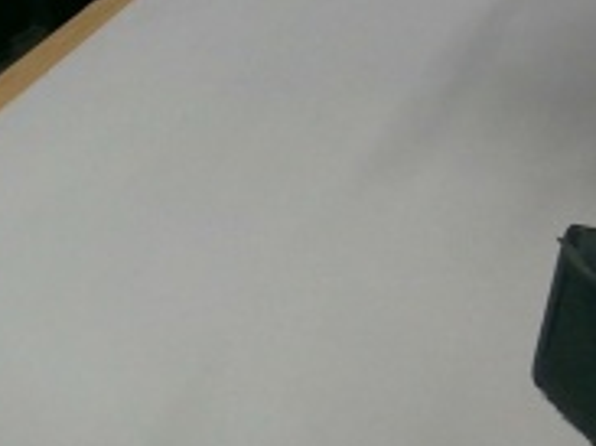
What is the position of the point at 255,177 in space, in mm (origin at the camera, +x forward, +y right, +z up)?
(356, -22, 22)

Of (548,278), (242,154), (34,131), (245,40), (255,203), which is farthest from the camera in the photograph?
(245,40)

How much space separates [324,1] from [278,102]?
0.467 feet

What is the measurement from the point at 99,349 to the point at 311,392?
9.1 centimetres

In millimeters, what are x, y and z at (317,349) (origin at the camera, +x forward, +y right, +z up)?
(257, 6, -46)

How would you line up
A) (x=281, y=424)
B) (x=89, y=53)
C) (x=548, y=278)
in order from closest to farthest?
(x=281, y=424) < (x=548, y=278) < (x=89, y=53)

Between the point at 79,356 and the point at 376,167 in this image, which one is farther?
the point at 376,167

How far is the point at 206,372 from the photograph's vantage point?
25.7cm

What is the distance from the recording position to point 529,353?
24.1 centimetres

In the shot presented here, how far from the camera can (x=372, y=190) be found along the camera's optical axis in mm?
329

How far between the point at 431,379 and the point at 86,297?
15.3cm

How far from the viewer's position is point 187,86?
0.459 metres

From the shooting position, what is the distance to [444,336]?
0.253 m

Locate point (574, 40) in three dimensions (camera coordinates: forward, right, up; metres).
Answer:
(0.401, 0.138, 0.092)

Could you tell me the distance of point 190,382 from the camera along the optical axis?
0.255m

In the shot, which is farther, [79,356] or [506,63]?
[506,63]

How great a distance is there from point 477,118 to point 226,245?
0.445 feet

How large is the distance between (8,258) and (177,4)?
12.62 inches

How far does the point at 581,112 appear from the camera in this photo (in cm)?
34.7

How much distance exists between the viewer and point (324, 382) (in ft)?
0.804

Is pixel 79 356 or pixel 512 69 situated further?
pixel 512 69

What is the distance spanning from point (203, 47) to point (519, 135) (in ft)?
0.809

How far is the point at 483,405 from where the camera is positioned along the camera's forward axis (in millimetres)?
228
